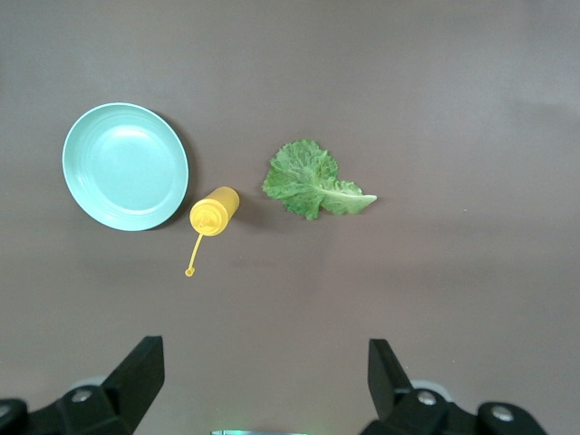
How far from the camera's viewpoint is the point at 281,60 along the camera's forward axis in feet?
1.73

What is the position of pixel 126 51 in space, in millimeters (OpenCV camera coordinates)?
(-252, -256, 529)

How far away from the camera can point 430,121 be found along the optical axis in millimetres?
544

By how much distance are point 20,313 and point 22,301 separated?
0.02m

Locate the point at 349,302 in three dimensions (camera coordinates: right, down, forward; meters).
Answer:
(0.100, 0.146, 0.615)

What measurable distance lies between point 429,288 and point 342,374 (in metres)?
0.23

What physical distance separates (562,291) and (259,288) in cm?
52.6

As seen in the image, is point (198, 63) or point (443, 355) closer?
point (198, 63)

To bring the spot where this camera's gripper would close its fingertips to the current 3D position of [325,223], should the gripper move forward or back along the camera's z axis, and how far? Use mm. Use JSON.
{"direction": "forward", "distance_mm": 420}

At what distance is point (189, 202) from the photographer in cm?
58.0

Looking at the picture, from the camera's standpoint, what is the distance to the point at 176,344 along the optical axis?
0.64 meters

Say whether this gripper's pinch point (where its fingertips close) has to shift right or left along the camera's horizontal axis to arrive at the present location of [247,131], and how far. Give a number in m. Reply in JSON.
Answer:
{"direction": "left", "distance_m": 0.059}

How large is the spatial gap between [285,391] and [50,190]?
54.6cm

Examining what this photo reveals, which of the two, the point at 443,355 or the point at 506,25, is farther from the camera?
the point at 443,355

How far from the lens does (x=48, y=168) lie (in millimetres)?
572

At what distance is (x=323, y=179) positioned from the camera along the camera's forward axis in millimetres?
556

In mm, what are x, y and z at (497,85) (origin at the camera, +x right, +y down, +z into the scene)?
(313, -204, 530)

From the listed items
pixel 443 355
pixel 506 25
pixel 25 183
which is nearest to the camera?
pixel 506 25

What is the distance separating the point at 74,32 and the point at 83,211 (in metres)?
0.28

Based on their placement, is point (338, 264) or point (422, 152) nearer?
point (422, 152)

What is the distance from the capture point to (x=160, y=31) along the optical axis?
522 millimetres

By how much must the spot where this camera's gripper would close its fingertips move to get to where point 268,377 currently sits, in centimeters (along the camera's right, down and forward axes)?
(-3.3, 23.6, 48.8)

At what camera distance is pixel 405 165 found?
1.837 feet

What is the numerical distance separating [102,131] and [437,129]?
0.52m

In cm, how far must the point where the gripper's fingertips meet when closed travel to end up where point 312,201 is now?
40.6

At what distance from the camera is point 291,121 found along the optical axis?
0.55 m

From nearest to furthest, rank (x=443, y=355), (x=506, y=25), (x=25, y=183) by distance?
(x=506, y=25) → (x=25, y=183) → (x=443, y=355)
